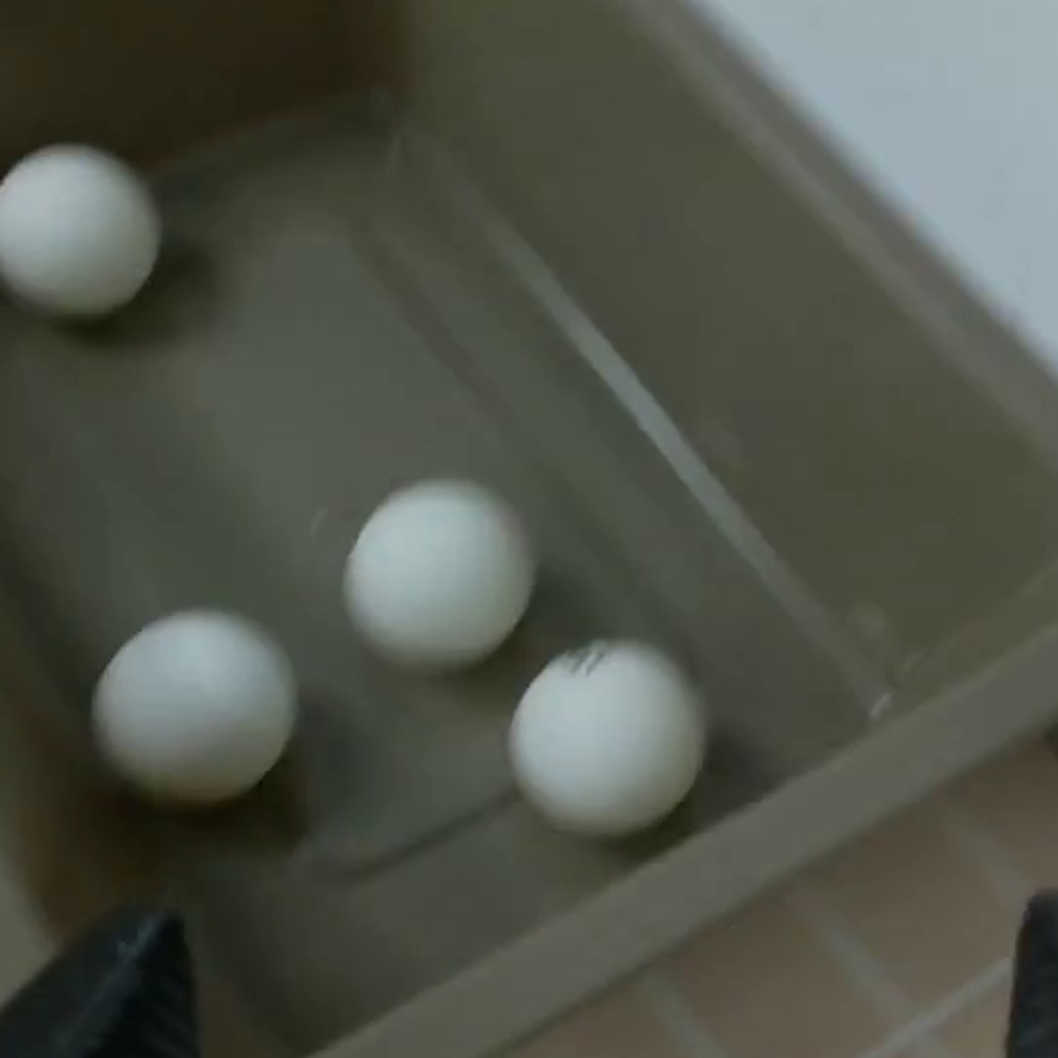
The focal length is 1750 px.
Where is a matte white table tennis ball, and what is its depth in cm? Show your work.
Location: (70, 231)
Edge pixels: (35, 308), (110, 157)
Span in the image = √((110 - 35)² + (308 - 157)²) = 169 px
True span ≈ 4.1 cm
Distance = focal length × true span / span in the image = 1750 × 4.1 / 169 = 42.5 cm
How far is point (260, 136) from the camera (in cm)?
48.2
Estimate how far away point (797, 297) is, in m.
0.365
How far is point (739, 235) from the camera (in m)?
0.373
